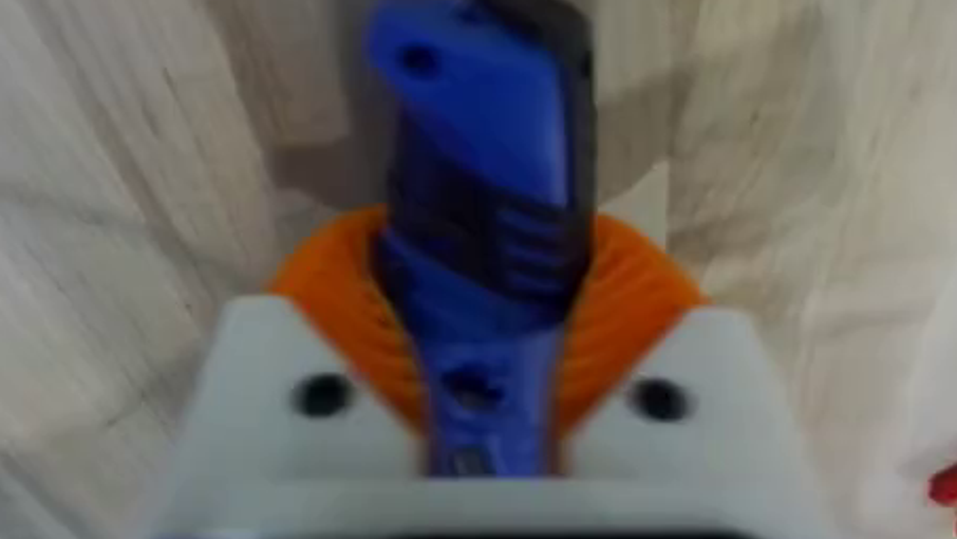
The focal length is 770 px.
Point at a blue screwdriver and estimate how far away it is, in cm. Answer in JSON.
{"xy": [484, 149], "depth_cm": 16.2}
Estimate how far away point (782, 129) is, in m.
0.21
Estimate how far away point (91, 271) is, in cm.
21.0
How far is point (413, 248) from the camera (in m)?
0.17
